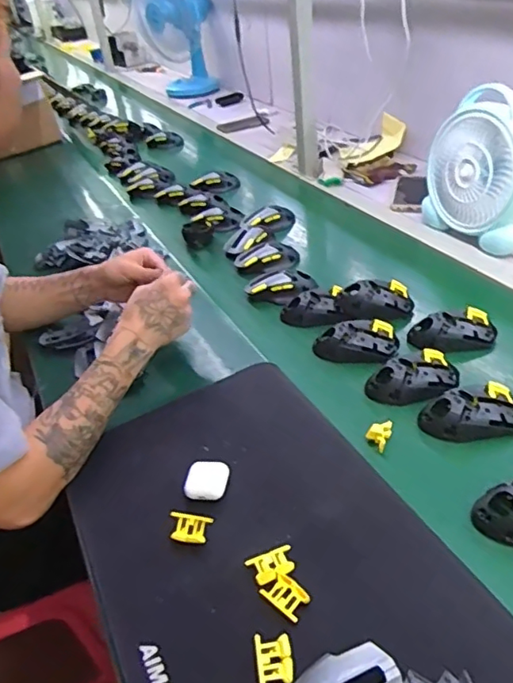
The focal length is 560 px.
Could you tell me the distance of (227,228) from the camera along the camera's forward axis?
1.161 m

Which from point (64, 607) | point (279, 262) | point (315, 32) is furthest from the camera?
point (315, 32)

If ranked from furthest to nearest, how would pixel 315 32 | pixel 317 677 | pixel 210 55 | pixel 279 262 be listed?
pixel 210 55, pixel 315 32, pixel 279 262, pixel 317 677

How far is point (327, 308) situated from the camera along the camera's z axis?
0.866 m

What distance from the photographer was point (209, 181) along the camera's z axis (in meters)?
1.402

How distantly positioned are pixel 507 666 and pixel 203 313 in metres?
0.592

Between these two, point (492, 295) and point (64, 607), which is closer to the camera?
point (64, 607)

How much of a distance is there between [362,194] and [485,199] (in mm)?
379

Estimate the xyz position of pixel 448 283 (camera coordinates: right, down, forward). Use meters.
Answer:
(0.408, -0.124, 1.190)

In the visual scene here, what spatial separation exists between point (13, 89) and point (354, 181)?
86.8 centimetres

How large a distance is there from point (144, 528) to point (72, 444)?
0.135 metres

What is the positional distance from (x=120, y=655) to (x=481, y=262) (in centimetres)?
82.7

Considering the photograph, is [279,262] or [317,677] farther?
[279,262]

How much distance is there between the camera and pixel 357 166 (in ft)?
4.647

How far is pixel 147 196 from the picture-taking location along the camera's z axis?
57.98 inches

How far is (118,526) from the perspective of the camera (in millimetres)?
593

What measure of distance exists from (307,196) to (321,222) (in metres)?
0.083

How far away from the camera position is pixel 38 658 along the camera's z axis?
4.049 feet

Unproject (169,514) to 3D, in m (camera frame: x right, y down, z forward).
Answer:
(-0.091, 0.181, 0.589)

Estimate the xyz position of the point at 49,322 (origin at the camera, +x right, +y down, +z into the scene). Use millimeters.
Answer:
(-344, -32, 941)

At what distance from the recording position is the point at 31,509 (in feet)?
2.068

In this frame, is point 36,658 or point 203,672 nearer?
point 203,672

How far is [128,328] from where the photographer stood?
0.732 metres
